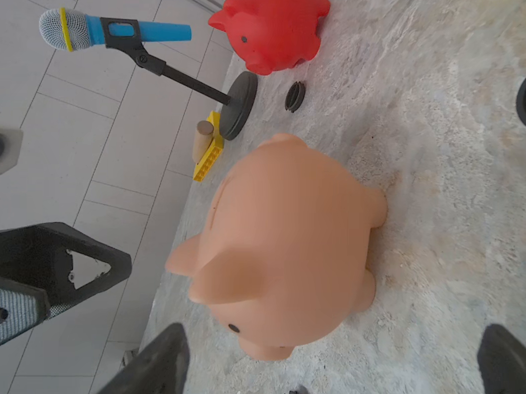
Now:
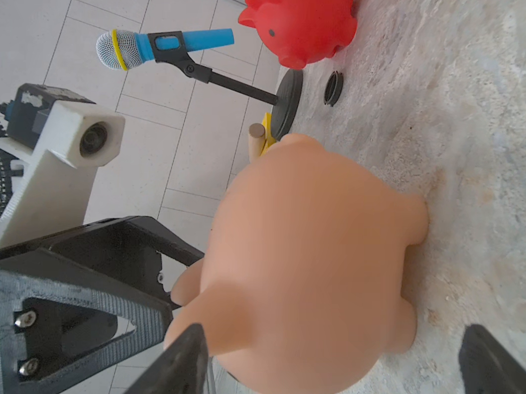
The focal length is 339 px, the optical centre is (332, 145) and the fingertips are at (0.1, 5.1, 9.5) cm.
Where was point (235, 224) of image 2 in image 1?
[240, 203]
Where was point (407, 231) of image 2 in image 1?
[373, 217]
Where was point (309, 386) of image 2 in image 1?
[294, 334]
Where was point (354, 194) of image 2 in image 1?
[341, 183]
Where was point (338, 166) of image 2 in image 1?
[323, 161]
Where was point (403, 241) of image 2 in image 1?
[369, 224]
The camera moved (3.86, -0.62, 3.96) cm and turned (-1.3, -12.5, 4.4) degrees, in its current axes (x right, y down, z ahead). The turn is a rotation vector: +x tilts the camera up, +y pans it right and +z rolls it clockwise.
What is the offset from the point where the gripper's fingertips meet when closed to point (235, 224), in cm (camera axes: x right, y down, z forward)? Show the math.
Same point in image 1: (240, 203)
Lens distortion: small
Without the rotation = (240, 203) rotated by (1.3, 12.5, -4.4) degrees = (320, 197)
Parallax in x = 320 − 235 = 85 px
Pixels from centre = 320 − 332 = -12 px
Depth = (focal length × move right − pixels from centre × move ahead) ÷ parallax = (339 × 3.86 − (-12) × 3.96) ÷ 85 = (1308.54 − (-47.52)) ÷ 85 = 1356.06 ÷ 85 = 16.0 cm
Right of the camera ≈ -4.6 cm
Down from the camera ≈ 3.5 cm
Offset = (right, down, depth) − fingertips = (-4.6, 3.5, 16.0) − (0.1, 5.1, 9.5) = (-4.7, -1.6, 6.5) cm
Is that point where the fingertips would close? no
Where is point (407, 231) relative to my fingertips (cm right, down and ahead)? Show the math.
Same point in image 1: (373, 217)
Lens distortion: small
Without the rotation = (373, 217) rotated by (1.3, 12.5, -4.4) degrees = (456, 206)
Parallax in x = 456 − 407 = 49 px
Pixels from centre = 456 − 332 = 124 px
Depth = (focal length × move right − pixels from centre × move ahead) ÷ parallax = (339 × 3.86 − 124 × 3.96) ÷ 49 = (1308.54 − 491.04) ÷ 49 = 817.5 ÷ 49 = 16.7 cm
Right of the camera ≈ 3.7 cm
Down from the camera ≈ 4.0 cm
Offset = (right, down, depth) − fingertips = (3.7, 4.0, 16.7) − (0.1, 5.1, 9.5) = (3.6, -1.1, 7.2) cm
Is that point where the fingertips would close? no
